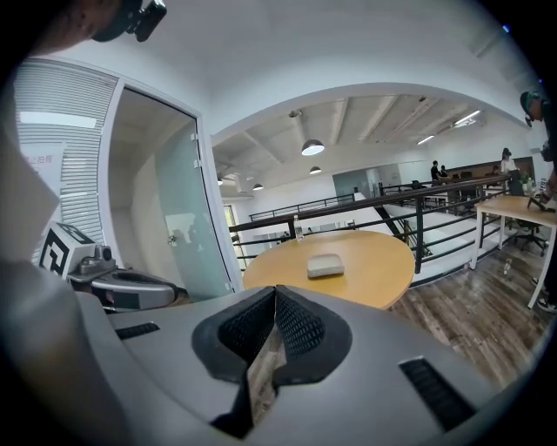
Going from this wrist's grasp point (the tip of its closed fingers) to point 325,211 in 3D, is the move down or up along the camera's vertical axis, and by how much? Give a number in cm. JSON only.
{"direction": "up", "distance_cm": 14.3}

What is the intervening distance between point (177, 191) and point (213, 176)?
525 mm

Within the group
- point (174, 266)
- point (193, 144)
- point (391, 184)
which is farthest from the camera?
point (391, 184)

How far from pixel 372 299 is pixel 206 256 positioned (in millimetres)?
1577

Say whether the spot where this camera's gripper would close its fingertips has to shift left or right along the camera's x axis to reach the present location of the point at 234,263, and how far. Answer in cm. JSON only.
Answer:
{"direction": "left", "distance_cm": 48.7}

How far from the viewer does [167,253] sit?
1.67 m

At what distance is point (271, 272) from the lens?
72.1cm

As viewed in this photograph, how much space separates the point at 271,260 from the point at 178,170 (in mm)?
1526

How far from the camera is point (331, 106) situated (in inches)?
121.02

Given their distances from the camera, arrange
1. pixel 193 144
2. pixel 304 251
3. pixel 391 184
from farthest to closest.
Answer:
pixel 391 184
pixel 193 144
pixel 304 251

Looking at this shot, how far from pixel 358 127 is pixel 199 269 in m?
6.49

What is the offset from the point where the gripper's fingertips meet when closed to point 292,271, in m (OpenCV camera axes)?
(0.086, 0.217, 0.568)

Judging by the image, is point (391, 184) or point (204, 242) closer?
point (204, 242)

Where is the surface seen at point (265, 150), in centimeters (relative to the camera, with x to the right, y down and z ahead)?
(-49.2, -268.1, 466.6)

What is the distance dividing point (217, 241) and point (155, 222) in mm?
1337

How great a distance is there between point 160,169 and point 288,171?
5.67m

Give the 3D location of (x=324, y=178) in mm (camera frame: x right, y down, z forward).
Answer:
(2301, -2116, 6202)

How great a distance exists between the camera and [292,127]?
378.5cm

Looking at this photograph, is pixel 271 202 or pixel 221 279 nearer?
pixel 221 279

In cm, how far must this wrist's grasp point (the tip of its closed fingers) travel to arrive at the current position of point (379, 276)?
55.4

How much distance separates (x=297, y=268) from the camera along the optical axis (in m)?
0.69

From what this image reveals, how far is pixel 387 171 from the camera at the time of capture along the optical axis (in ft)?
16.17

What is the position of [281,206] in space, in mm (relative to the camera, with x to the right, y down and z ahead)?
(191, -734, 6982)

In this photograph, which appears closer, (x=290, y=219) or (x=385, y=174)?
(x=290, y=219)

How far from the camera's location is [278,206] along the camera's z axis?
7.01 m

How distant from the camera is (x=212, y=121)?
135.5 centimetres

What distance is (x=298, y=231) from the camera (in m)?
1.16
